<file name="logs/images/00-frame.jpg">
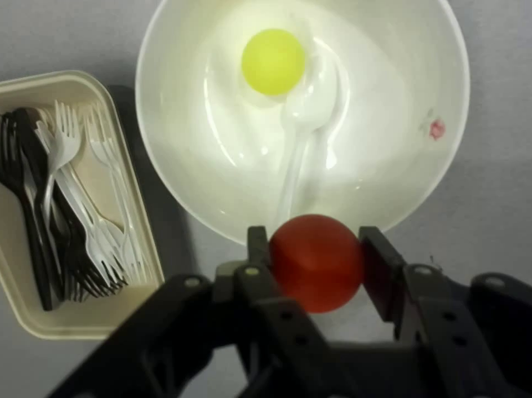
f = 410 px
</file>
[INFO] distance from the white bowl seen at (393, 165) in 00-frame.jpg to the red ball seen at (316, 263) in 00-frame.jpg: 13.2 cm
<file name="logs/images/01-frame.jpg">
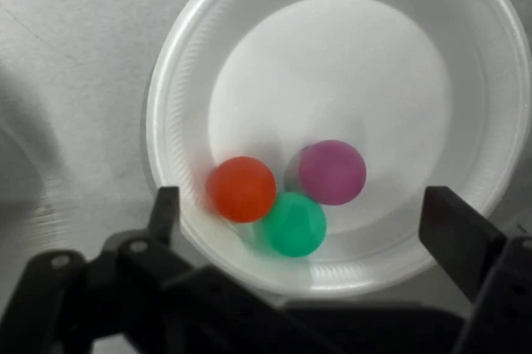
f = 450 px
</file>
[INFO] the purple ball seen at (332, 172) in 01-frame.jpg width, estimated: 3.9 cm
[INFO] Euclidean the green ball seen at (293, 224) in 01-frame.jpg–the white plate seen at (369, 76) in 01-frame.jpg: 10.2 cm
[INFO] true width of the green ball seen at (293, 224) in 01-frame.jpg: 3.5 cm
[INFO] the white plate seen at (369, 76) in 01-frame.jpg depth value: 27.3 cm
